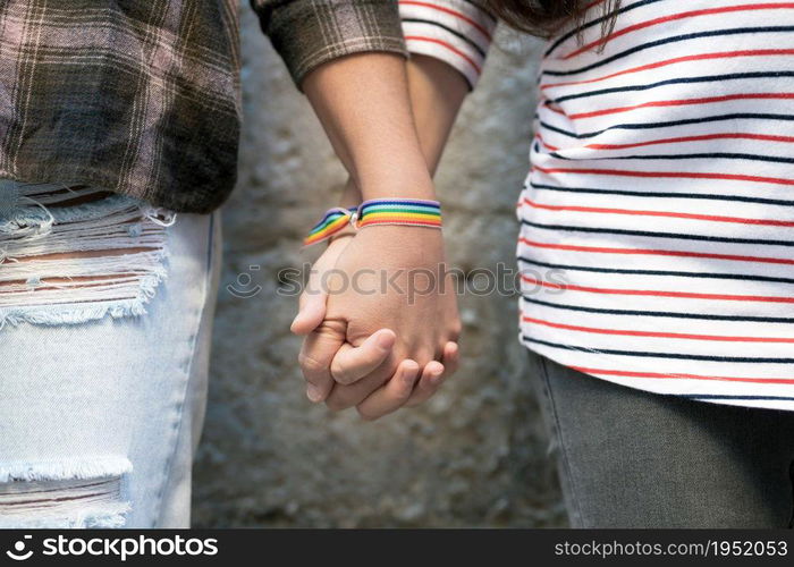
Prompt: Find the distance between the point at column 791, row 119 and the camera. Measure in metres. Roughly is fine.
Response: 0.74 m

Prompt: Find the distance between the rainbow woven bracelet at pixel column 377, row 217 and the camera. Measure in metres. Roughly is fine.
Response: 0.81 m

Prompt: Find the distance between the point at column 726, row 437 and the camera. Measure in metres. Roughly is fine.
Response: 0.80 m

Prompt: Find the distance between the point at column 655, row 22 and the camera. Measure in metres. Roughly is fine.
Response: 0.77 m

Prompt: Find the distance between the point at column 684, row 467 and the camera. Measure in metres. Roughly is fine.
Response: 0.80 m

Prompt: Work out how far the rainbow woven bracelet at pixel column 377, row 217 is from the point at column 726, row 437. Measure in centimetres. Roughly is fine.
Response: 29 cm

